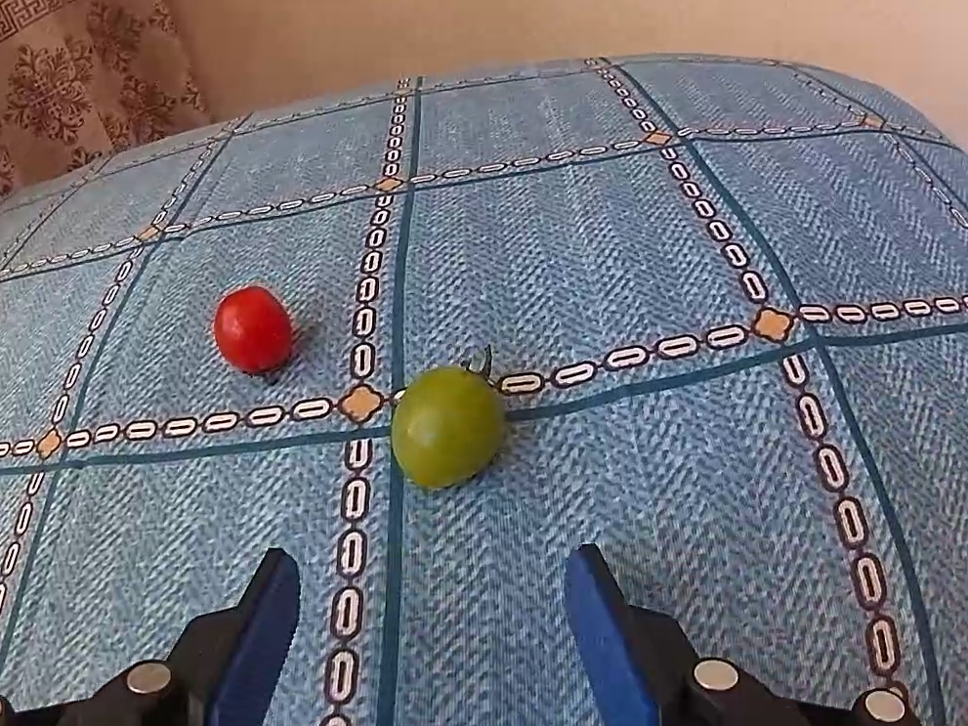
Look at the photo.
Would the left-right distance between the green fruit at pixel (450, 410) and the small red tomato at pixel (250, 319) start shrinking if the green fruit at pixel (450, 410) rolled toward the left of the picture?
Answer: Yes.
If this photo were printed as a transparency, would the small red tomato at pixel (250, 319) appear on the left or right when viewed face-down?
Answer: Right.
